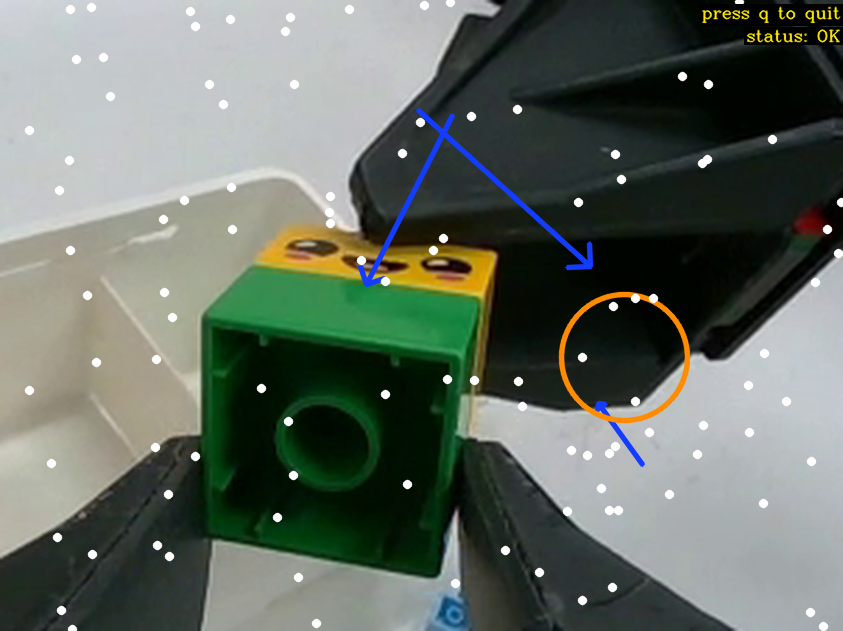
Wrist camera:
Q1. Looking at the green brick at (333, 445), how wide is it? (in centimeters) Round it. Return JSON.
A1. {"estimate_cm": 3}

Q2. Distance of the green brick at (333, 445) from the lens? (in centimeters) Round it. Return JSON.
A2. {"estimate_cm": 14}

